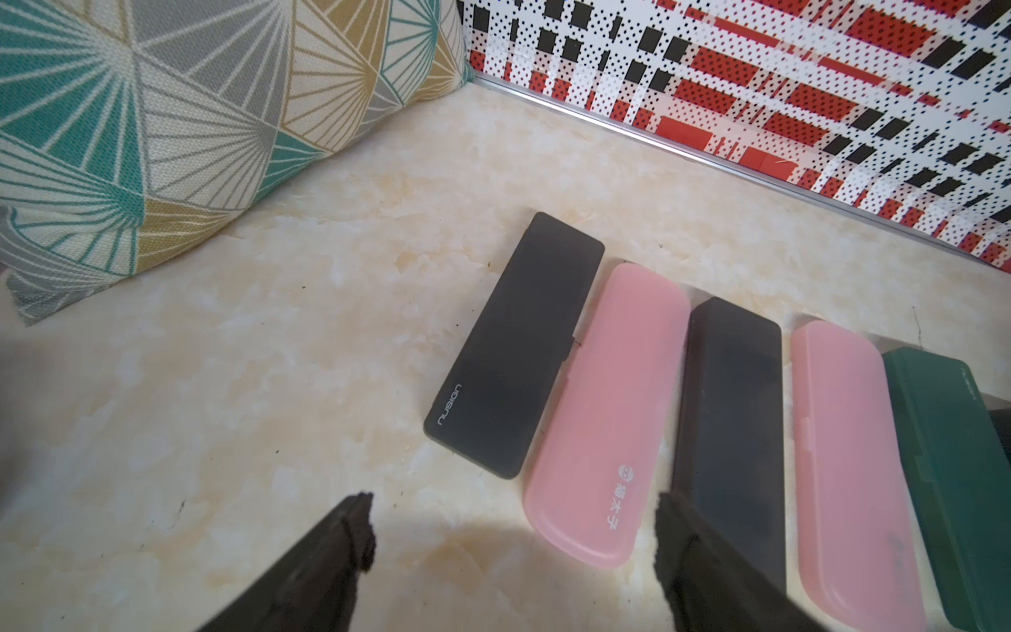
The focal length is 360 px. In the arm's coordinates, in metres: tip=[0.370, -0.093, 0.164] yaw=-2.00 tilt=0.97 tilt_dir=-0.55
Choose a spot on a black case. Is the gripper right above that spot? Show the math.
Black case: pixel (489, 402)
Spot straight below the gripper: (467, 513)
Gap right in the image ≈ 0.009 m
Gap up in the image ≈ 0.061 m
Image right, in the arm's axes = (cos(yaw), sin(yaw)) = (cos(-2.00), sin(-2.00)) = (-0.416, -0.909)
Image up, in the arm's axes = (-sin(yaw), cos(yaw)) = (0.909, -0.416)
Move = gap right · image right + gap up · image up = 0.009 · (-0.416, -0.909) + 0.061 · (0.909, -0.416) = (0.052, -0.034) m
New position = tip + move = (0.370, -0.093) + (0.052, -0.034) = (0.422, -0.127) m
Length of the move = √(0.052² + (-0.034)²) = 0.062 m
Lined up (within 0.02 m)? 0.062 ≥ 0.02, so no
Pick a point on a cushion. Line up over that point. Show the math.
Cushion: pixel (170, 106)
Spot straight below the gripper: (467, 513)
Gap right in the image ≈ -0.171 m
Gap up in the image ≈ 0.174 m
Image right, in the arm's axes = (cos(yaw), sin(yaw)) = (cos(-2.00), sin(-2.00)) = (-0.416, -0.909)
Image up, in the arm's axes = (-sin(yaw), cos(yaw)) = (0.909, -0.416)
Move = gap right · image right + gap up · image up = -0.171 · (-0.416, -0.909) + 0.174 · (0.909, -0.416) = (0.229, 0.083) m
New position = tip + move = (0.370, -0.093) + (0.229, 0.083) = (0.599, -0.010) m
Length of the move = √(0.229² + 0.083²) = 0.244 m
Already lined up (within 0.02 m)? 0.244 ≥ 0.02, so no
